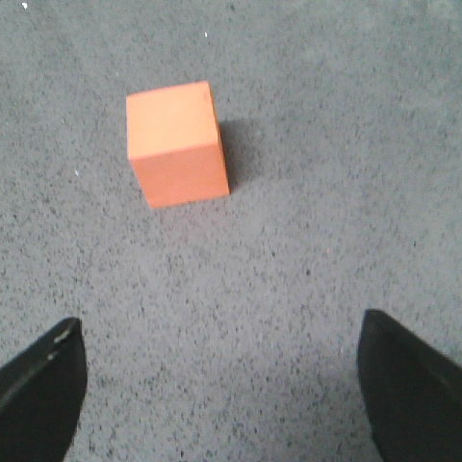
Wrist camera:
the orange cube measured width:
2.4 in.
